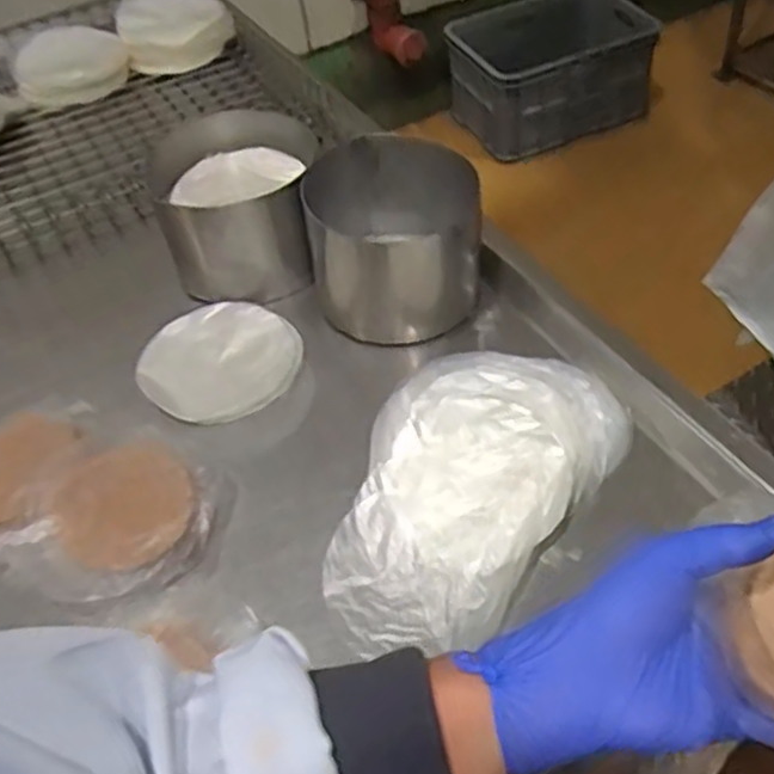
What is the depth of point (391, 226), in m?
0.634
